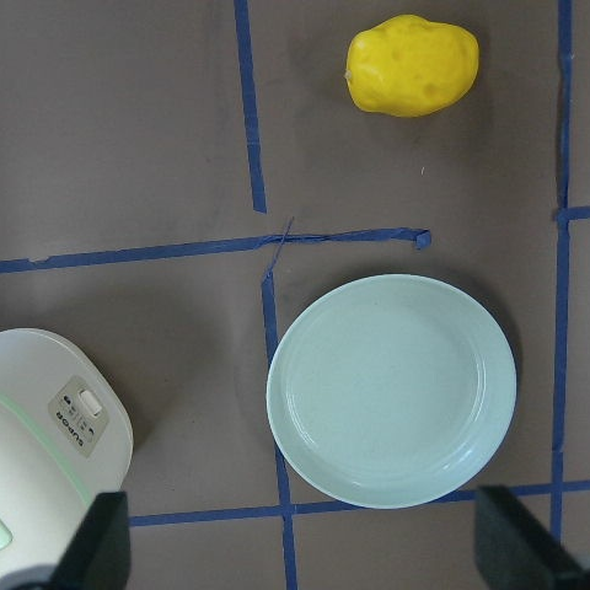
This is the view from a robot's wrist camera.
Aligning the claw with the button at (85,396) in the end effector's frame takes 13.5 cm left and 3.7 cm down.
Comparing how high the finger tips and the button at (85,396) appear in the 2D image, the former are lower.
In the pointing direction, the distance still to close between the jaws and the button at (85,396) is 24.5 cm.
